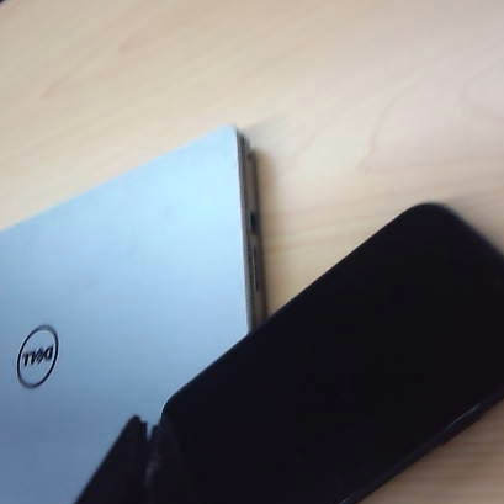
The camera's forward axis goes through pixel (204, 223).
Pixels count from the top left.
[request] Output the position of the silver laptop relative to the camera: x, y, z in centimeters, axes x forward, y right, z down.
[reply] (35.4, -8.6, 6.3)
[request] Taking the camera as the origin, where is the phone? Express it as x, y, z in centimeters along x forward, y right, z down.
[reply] (22.6, 8.9, 4.2)
